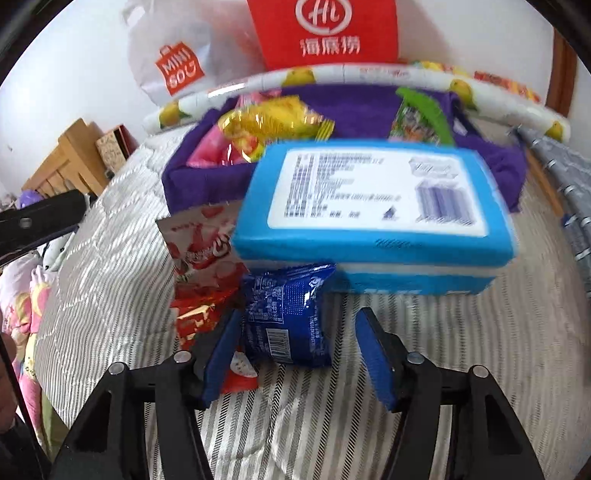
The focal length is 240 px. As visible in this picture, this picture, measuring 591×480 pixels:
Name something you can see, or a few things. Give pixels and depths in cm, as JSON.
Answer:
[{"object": "printed white label", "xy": [374, 205], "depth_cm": 11.0}]

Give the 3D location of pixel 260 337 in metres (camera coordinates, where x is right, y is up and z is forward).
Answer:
(-0.019, -0.054, 0.121)

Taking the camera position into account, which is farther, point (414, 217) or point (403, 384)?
point (414, 217)

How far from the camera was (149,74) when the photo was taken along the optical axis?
1.035 feet

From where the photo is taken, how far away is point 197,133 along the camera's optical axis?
254 mm

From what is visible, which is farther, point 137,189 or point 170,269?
point 137,189

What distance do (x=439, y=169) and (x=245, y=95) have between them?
23.8 centimetres

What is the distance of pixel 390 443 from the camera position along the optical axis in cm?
8.7

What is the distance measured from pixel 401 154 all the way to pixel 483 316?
12.2 cm

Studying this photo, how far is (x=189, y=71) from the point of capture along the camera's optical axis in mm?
310

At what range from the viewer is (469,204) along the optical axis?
101 mm

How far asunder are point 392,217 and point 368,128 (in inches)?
7.96

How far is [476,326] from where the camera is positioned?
11.3cm

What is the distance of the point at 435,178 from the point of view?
11.3 centimetres

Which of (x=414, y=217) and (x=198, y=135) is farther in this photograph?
(x=198, y=135)

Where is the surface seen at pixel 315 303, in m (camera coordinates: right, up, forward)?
(0.010, -0.031, 0.112)

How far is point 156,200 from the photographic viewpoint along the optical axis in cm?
25.5

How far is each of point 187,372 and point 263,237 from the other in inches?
2.77
